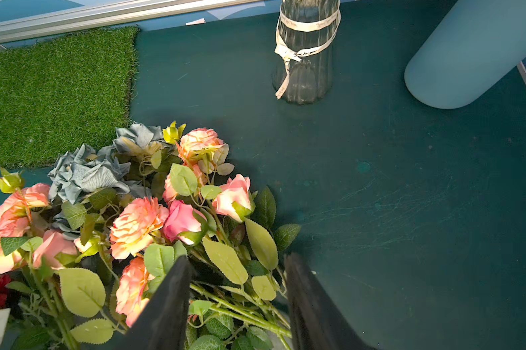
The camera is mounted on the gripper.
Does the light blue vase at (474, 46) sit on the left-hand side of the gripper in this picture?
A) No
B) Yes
A)

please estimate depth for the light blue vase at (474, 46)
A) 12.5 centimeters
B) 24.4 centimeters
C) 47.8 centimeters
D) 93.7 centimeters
B)

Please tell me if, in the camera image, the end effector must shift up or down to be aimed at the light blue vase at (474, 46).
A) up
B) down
A)

